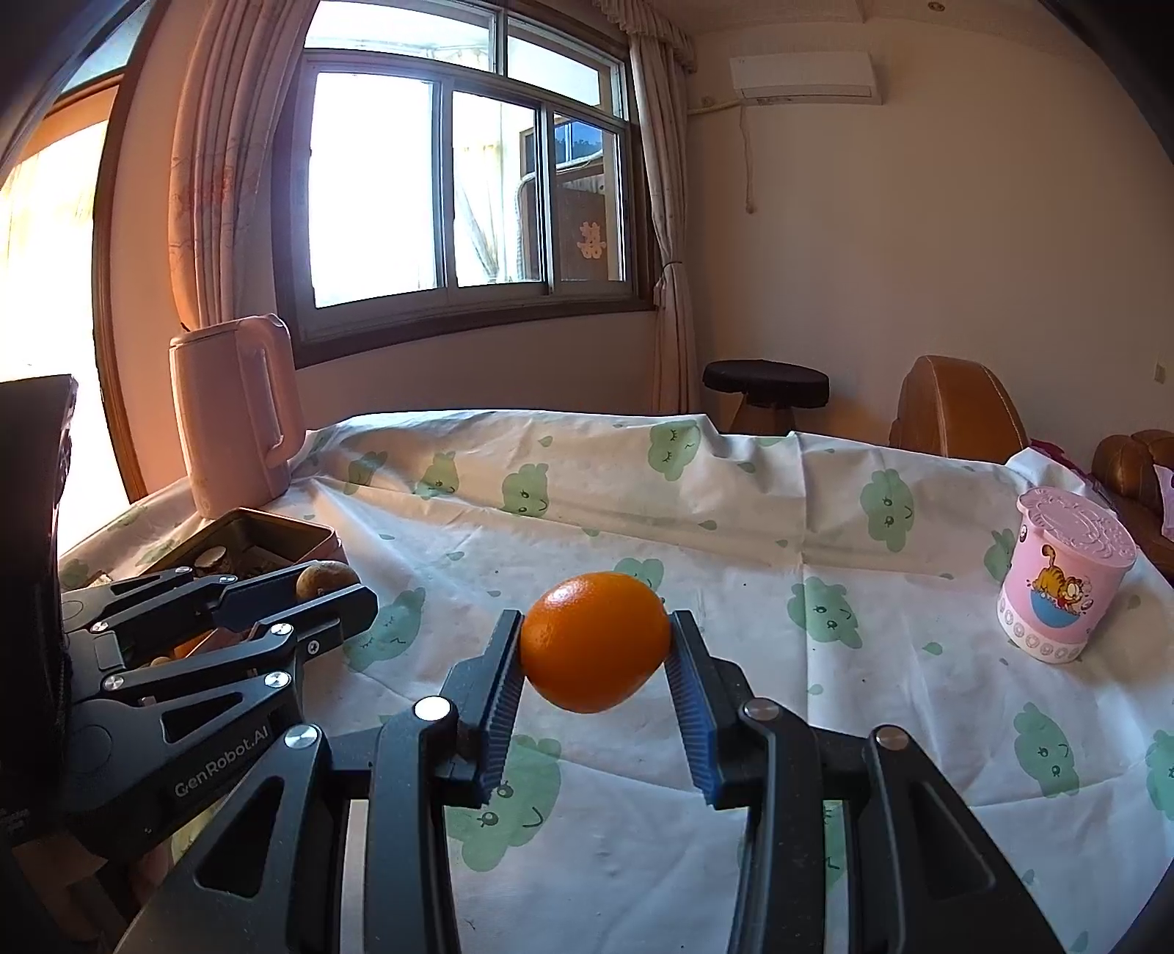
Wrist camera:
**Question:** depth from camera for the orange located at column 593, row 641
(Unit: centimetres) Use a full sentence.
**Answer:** Along the camera's viewing axis, the orange located at column 593, row 641 is 10.0 centimetres out.

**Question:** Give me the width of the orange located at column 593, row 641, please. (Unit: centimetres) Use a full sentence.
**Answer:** The orange located at column 593, row 641 is roughly 3.7 centimetres across.

